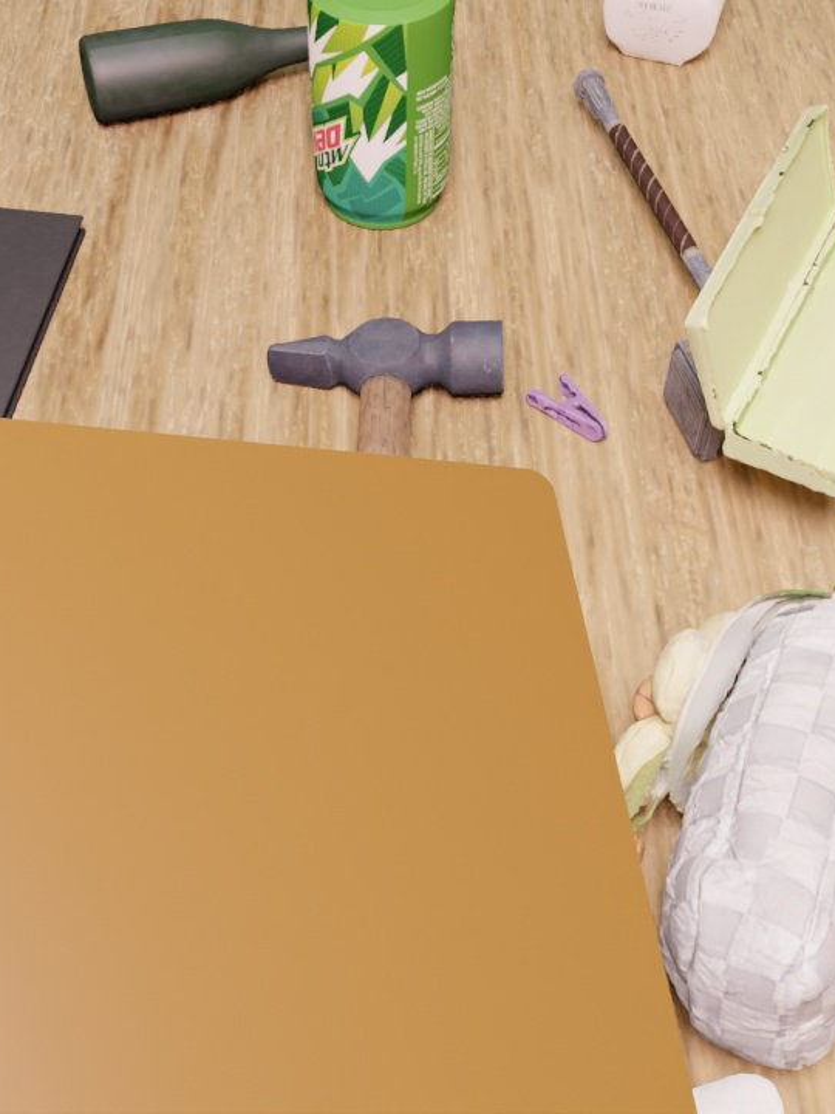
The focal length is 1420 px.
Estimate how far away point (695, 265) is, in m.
0.810
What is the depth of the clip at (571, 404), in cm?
76.7
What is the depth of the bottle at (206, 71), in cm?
93.3
